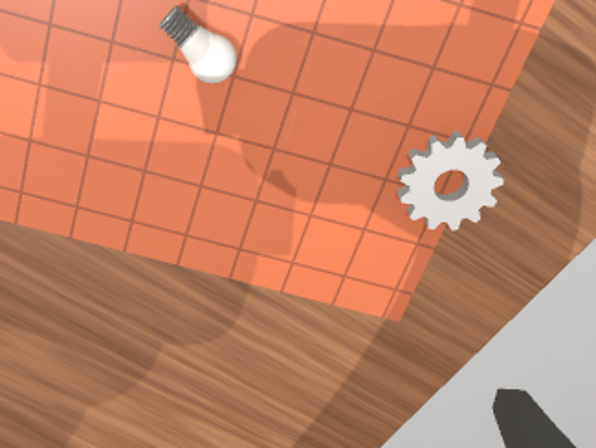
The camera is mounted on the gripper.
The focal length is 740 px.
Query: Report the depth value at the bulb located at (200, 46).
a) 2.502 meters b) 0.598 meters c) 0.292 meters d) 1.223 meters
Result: c) 0.292 meters
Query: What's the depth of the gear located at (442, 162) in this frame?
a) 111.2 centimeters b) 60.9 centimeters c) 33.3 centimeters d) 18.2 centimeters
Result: c) 33.3 centimeters
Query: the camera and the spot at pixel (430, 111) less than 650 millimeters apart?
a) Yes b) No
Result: a) Yes
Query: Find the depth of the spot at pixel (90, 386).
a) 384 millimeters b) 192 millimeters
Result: a) 384 millimeters
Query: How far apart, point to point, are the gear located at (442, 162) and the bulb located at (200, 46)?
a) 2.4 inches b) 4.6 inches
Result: b) 4.6 inches
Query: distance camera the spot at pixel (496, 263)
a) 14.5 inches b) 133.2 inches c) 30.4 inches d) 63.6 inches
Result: a) 14.5 inches
